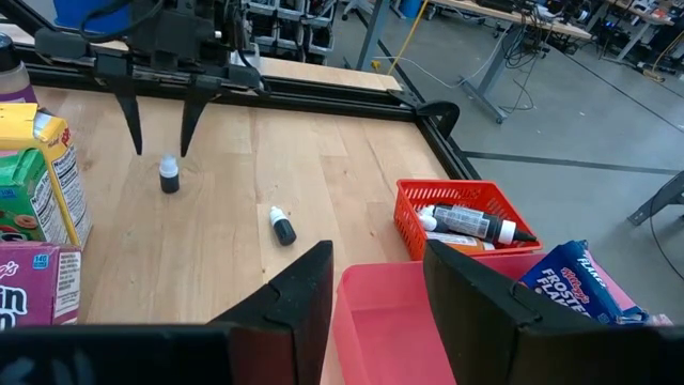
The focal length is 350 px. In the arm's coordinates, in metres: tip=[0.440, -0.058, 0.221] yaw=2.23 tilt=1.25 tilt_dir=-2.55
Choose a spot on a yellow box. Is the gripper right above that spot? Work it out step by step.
Yellow box: pixel (32, 129)
Going straight down, the gripper lands: below the image
Error right in the image ≈ -0.209 m
Error up in the image ≈ 0.132 m
Image right, in the arm's axes = (cos(yaw), sin(yaw)) = (cos(2.23), sin(2.23)) = (-0.612, 0.790)
Image up, in the arm's axes = (-sin(yaw), cos(yaw)) = (-0.790, -0.612)
Move = error right * image right + error up * image up = -0.209 * (-0.612, 0.790) + 0.132 * (-0.790, -0.612) = (0.024, -0.246) m
Target = tip + move = (0.440, -0.058) + (0.024, -0.246) = (0.464, -0.304) m
Length of the move = sqrt(0.024^2 + (-0.246)^2) = 0.247 m
Lined up (within 0.02 m)? 0.247 >= 0.02, so no
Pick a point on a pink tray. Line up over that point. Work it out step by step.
Pink tray: pixel (390, 351)
Going straight down, the gripper lands: below the image
Error right in the image ≈ 0.084 m
Error up in the image ≈ 0.081 m
Image right, in the arm's axes = (cos(yaw), sin(yaw)) = (cos(2.23), sin(2.23)) = (-0.612, 0.790)
Image up, in the arm's axes = (-sin(yaw), cos(yaw)) = (-0.790, -0.612)
Move = error right * image right + error up * image up = 0.084 * (-0.612, 0.790) + 0.081 * (-0.790, -0.612) = (-0.115, 0.017) m
Target = tip + move = (0.440, -0.058) + (-0.115, 0.017) = (0.325, -0.041) m
Length of the move = sqrt((-0.115)^2 + 0.017^2) = 0.116 m
Lined up already (within 0.02 m)? 0.116 >= 0.02, so no
